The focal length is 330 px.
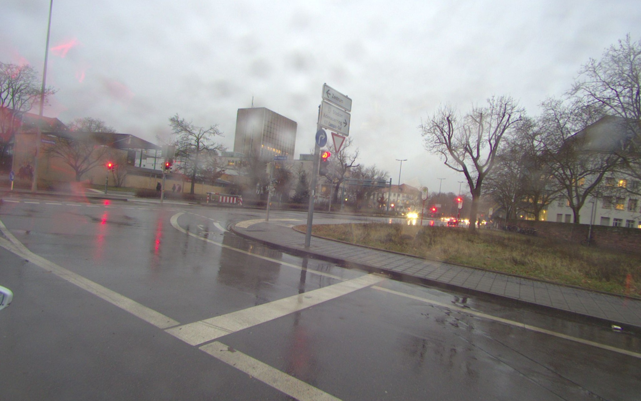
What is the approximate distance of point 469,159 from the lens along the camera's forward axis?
83.4 ft

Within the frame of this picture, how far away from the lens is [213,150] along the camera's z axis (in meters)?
54.5

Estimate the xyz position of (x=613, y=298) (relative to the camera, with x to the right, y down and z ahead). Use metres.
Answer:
(7.34, 2.15, 8.29)

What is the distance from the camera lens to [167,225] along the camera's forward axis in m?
12.7

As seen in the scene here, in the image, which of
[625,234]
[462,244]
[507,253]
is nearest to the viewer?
[507,253]

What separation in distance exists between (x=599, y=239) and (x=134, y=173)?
5930 cm

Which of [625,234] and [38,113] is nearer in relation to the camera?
[38,113]

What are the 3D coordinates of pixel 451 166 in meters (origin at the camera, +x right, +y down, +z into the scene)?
(10.60, -3.33, 26.86)

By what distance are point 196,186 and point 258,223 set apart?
2127 inches

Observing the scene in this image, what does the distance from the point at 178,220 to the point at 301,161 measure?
6898 millimetres

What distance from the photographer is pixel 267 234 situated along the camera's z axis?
13.1 meters

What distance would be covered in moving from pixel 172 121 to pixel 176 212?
3840cm

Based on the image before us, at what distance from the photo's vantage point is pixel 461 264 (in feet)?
34.5

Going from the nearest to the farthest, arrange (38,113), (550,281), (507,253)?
1. (550,281)
2. (38,113)
3. (507,253)

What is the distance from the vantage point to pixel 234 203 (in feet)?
103

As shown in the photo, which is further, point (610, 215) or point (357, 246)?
point (610, 215)

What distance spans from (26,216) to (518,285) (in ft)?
48.0

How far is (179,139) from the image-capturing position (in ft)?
176

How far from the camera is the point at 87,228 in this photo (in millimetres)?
9662

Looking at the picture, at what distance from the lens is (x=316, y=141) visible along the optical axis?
35.8 feet

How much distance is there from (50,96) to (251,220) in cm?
965

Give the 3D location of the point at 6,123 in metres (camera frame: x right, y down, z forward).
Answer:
(-9.55, -2.50, 9.99)

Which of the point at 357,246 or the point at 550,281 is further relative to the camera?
the point at 357,246
